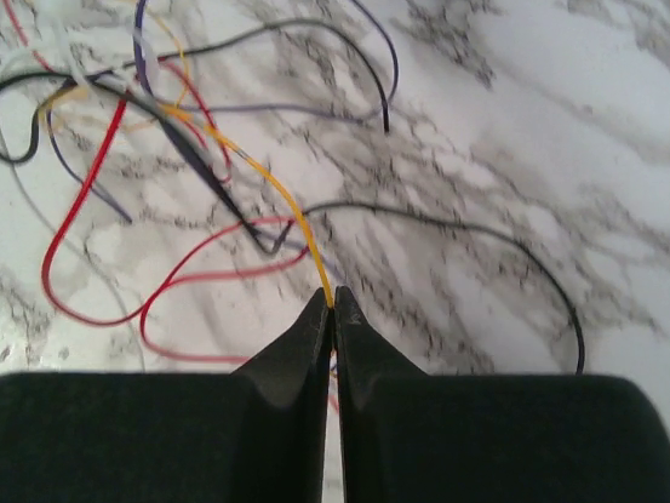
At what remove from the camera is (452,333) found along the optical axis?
226mm

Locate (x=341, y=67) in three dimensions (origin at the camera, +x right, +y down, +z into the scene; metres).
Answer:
(0.003, -0.105, 0.269)

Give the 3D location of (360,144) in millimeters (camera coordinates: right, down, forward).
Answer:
(14, -57, 254)

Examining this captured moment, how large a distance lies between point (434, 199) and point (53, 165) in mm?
198

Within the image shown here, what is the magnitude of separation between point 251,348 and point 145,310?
0.175 feet

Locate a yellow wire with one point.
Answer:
(271, 179)

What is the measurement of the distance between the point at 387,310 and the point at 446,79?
0.454 ft

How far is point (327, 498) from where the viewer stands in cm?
7.9

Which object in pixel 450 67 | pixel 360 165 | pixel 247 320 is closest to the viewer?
pixel 247 320

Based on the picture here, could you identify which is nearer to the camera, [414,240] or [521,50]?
[414,240]

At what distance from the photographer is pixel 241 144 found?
25.2 cm

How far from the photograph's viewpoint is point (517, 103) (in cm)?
26.5

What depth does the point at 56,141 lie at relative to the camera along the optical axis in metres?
0.250

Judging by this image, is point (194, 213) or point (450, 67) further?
point (450, 67)

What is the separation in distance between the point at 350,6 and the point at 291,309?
186mm

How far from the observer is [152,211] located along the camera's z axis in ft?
0.787

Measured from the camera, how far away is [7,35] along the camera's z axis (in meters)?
0.270

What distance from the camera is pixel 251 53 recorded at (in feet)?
0.886
